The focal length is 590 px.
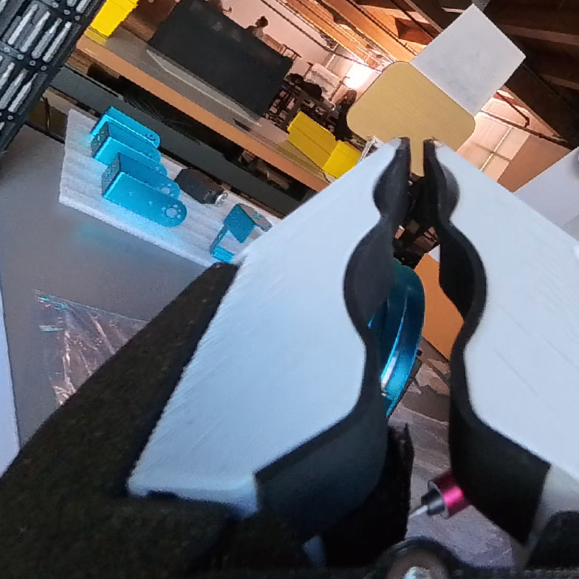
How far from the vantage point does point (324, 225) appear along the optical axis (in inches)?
4.05

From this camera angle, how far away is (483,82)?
1.477 meters

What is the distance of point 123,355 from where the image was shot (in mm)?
88

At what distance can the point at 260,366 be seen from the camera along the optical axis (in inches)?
3.23

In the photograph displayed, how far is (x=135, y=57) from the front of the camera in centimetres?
147.2

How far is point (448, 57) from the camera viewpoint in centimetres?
141.1

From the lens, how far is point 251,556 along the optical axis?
6.4 centimetres
